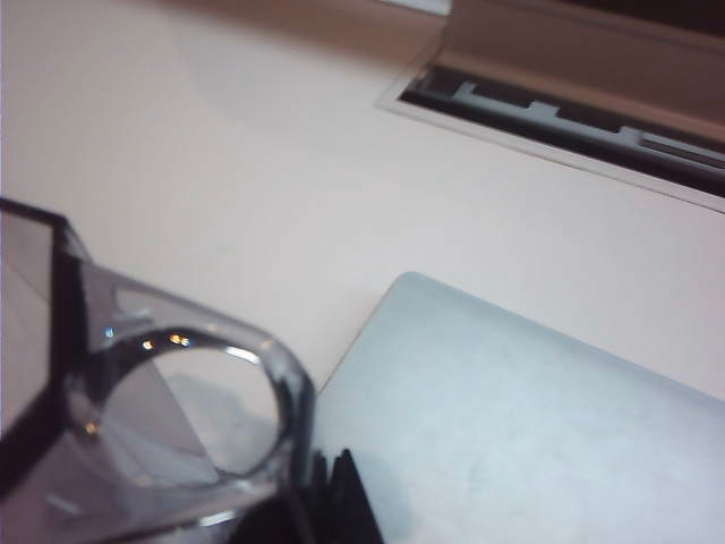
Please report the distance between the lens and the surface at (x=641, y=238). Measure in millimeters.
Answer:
321
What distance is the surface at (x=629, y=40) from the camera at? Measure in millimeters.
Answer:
388
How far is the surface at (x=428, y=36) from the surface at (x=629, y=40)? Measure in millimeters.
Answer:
172
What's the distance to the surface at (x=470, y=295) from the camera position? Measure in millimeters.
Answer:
270
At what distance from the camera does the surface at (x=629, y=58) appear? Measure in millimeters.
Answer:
396
